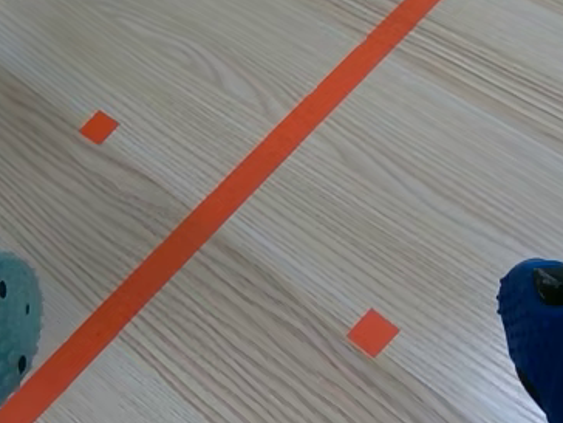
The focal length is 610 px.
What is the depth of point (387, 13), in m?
0.405
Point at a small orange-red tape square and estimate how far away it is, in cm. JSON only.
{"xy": [373, 330], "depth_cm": 31.8}
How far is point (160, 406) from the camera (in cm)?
31.0
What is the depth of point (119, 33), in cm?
41.7
